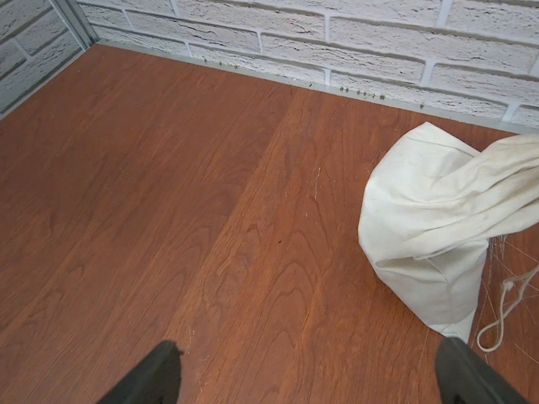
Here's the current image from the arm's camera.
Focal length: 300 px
### To center the gripper on the soil bag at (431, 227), go left or right?
A) left B) right
B) right

### 30cm forward along the gripper axis — would that still leave it short of the soil bag?
A) No B) Yes
A) No

